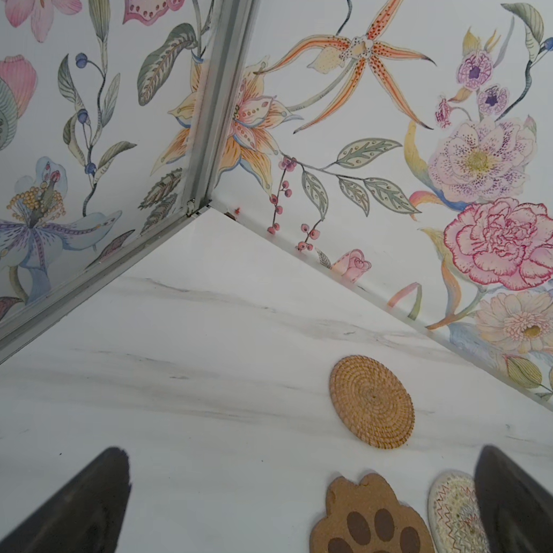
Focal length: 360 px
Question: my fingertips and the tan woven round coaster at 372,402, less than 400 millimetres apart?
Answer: Yes.

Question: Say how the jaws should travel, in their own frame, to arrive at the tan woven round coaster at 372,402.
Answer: Right by 84 millimetres / down by 228 millimetres / forward by 239 millimetres.

